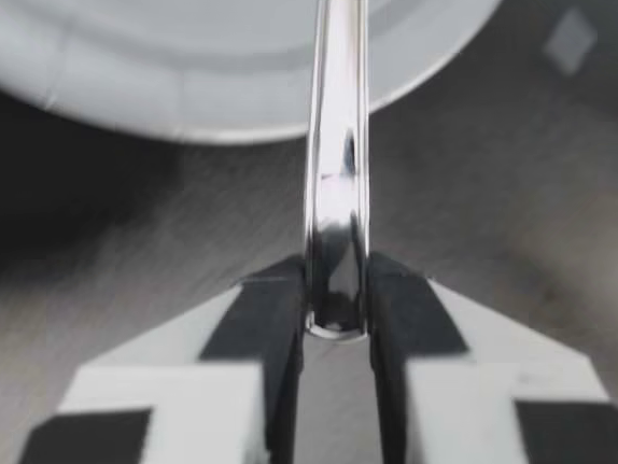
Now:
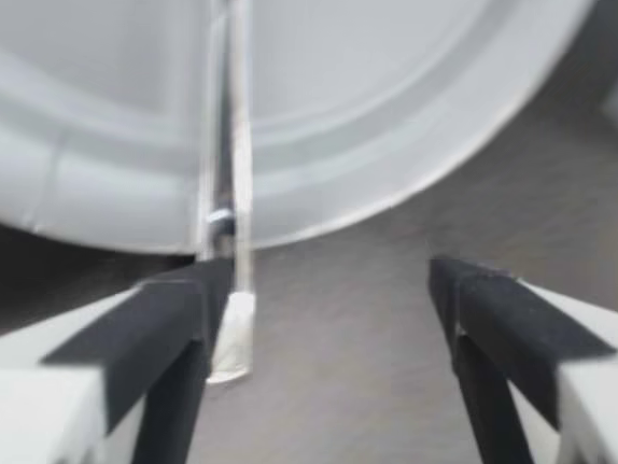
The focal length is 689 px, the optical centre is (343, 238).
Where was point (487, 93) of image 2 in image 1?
[448, 22]
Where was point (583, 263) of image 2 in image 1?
[527, 190]
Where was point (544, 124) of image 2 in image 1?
[494, 59]
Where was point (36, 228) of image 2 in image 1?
[53, 103]
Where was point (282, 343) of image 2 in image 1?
[264, 245]
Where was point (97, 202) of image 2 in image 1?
[108, 86]
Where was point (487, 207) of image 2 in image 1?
[446, 131]
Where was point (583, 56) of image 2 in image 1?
[527, 1]
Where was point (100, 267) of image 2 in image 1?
[100, 159]
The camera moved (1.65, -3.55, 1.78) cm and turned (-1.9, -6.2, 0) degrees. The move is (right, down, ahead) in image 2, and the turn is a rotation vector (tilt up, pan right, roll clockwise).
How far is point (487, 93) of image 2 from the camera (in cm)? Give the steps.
Match in image 1: (448, 22)
Lens distortion: small
With the camera's turn undone = (448, 22) rotated by (1.9, 6.2, 0) degrees = (528, -9)
Shift in y = -9 - 93 = -102 px
Pixels from centre = -9 - 238 = -247 px
Depth = (focal length * move down - pixels from centre * move ahead) / shift = (689 * (-3.55) - (-247) * 1.78) / (-102) = (-2445.95 - (-439.66)) / (-102) = -2006.29 / (-102) = 19.7 cm
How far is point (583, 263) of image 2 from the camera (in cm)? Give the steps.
Match in image 1: (527, 190)
Lens distortion: small
With the camera's turn undone = (527, 190) rotated by (1.9, 6.2, 0) degrees = (610, 165)
Shift in y = 165 - 263 = -98 px
Pixels from centre = 165 - 238 = -73 px
Depth = (focal length * move down - pixels from centre * move ahead) / shift = (689 * (-3.55) - (-73) * 1.78) / (-98) = (-2445.95 - (-129.94)) / (-98) = -2316.01 / (-98) = 23.6 cm
